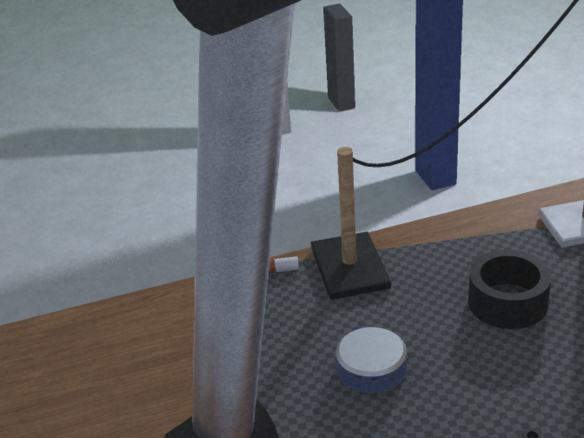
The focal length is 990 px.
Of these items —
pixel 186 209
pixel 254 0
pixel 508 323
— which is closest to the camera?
pixel 254 0

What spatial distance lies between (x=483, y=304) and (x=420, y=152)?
0.211 m

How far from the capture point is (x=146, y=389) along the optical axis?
1208 millimetres

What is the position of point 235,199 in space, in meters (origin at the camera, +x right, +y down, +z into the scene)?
(-0.038, -0.013, 0.673)

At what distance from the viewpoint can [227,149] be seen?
0.641m

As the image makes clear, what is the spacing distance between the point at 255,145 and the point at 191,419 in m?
0.368

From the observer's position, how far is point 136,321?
1311 millimetres

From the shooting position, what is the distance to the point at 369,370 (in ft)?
3.789

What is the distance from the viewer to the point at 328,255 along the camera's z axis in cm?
137.2

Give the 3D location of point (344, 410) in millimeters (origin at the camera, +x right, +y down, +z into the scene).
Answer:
(61, 223, 1154)

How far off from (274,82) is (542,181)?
7.500 ft

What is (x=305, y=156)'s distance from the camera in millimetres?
2970

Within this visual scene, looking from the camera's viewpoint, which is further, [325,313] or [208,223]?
[325,313]

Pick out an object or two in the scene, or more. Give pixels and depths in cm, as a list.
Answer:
- can [371, 360]: 116.9 cm

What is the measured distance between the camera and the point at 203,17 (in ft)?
1.853

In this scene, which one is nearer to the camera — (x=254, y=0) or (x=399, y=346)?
(x=254, y=0)

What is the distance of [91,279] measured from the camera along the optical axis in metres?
2.559

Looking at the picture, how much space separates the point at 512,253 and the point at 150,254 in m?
1.491
